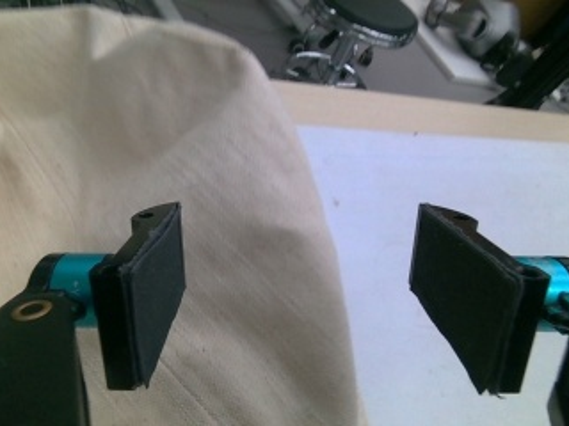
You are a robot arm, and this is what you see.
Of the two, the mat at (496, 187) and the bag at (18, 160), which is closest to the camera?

The bag is nearer.

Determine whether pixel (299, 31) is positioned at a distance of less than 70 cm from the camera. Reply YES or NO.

NO

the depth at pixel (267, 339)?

About 11.4 cm from the camera.

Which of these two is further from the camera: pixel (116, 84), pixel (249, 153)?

Farther: pixel (116, 84)

